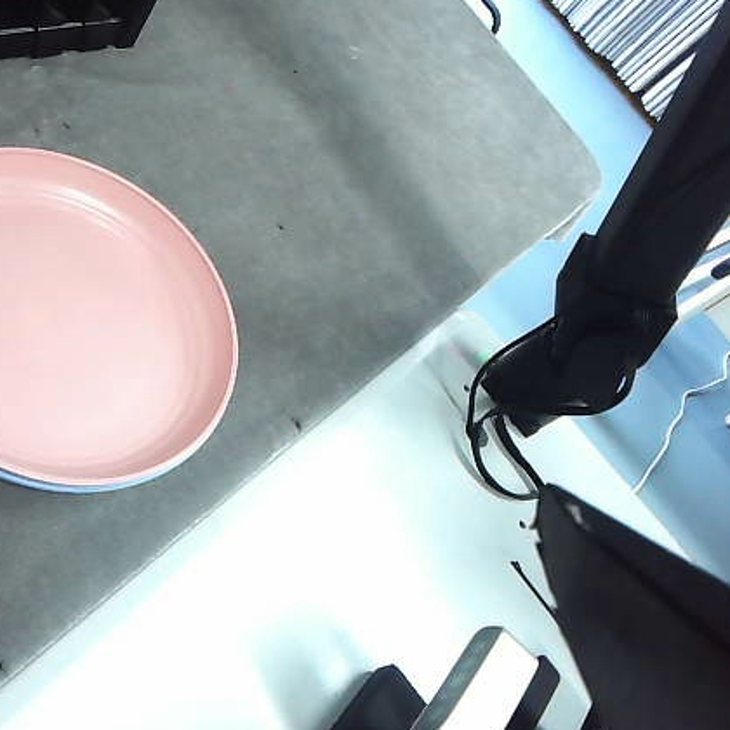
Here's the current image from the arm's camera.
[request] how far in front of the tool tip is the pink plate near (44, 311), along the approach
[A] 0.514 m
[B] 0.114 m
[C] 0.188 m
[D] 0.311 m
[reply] [D] 0.311 m
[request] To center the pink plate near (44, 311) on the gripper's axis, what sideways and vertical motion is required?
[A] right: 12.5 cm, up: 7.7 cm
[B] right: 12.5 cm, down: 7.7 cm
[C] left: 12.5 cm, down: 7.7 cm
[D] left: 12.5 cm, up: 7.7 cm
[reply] [C] left: 12.5 cm, down: 7.7 cm
